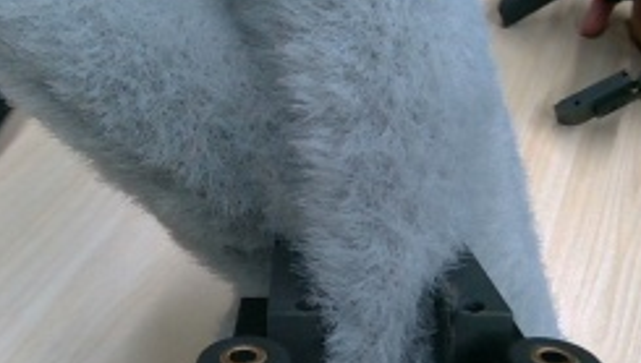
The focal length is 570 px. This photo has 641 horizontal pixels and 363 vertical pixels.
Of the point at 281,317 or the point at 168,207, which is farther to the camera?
the point at 168,207

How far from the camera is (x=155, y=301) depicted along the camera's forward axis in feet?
0.759

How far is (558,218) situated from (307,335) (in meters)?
0.256

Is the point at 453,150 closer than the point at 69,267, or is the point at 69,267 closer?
the point at 453,150

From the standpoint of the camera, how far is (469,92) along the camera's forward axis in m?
0.098

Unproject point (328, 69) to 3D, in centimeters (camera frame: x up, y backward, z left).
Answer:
(1.7, -8.7, -0.1)

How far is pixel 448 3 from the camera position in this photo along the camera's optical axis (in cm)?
9.6

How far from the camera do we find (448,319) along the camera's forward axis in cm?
8.1

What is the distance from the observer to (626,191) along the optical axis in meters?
0.324

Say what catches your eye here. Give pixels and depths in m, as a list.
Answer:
- grey mitten [375, 181]: 0.088 m

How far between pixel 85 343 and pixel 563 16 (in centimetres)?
35.8

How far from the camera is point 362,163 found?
0.288 ft

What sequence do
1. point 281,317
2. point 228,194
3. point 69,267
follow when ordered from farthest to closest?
point 69,267
point 228,194
point 281,317

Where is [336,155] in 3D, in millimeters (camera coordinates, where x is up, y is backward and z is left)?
(4, -87, -2)

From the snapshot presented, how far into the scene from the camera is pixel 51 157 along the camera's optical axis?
254 millimetres

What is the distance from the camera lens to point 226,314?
23.5cm

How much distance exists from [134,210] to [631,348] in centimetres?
24.5

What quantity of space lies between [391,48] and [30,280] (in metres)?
0.195
